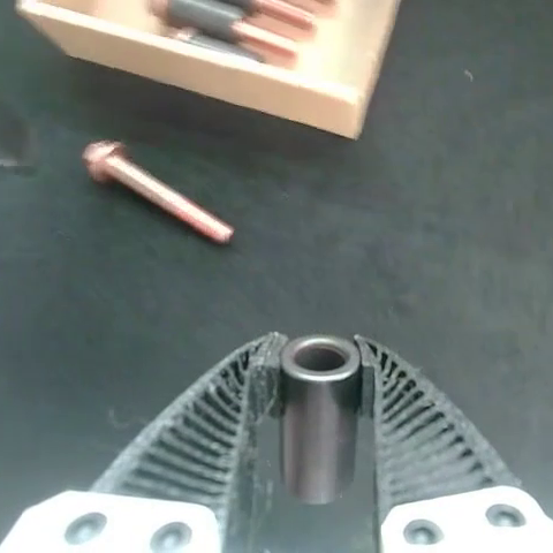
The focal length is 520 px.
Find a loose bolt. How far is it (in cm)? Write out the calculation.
Location: (157, 191)
Edge pixels: (85, 149), (228, 224)
Span in the image = √((228 - 85)² + (224 - 149)²) = 161 px
Real span ≈ 7.5 cm
Distance from the camera = focal length × real span / span in the image = 520 × 7.5 / 161 = 24.2 cm
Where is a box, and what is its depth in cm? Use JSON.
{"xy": [313, 104], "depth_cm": 23.8}
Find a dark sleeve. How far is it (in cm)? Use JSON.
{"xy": [318, 427], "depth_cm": 12.2}
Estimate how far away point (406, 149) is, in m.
0.262
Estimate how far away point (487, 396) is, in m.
0.244
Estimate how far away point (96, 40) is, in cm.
24.2
